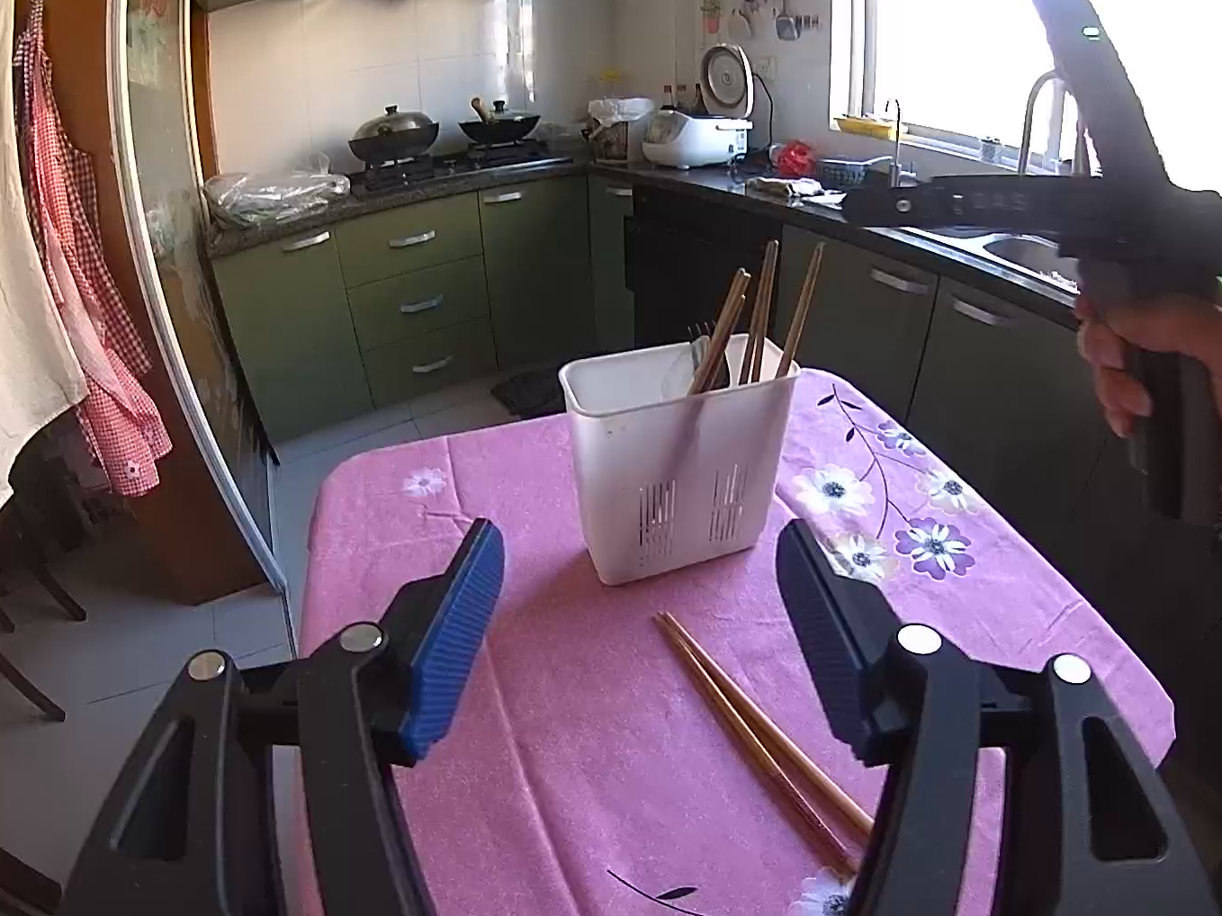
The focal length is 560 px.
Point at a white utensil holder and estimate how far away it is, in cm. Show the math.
Position in the image: (676, 477)
Edge pixels: (575, 475), (782, 443)
Size in the image = √((782 − 575)² + (475 − 443)²) = 209 px
Real size ≈ 13.6 cm
Depth = focal length × real size ÷ size in the image = 560 × 13.6 ÷ 209 = 36.4 cm
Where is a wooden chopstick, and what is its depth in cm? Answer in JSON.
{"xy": [760, 724], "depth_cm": 28.4}
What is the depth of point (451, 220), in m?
1.603
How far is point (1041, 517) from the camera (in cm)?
80.3
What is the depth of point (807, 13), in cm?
141.6
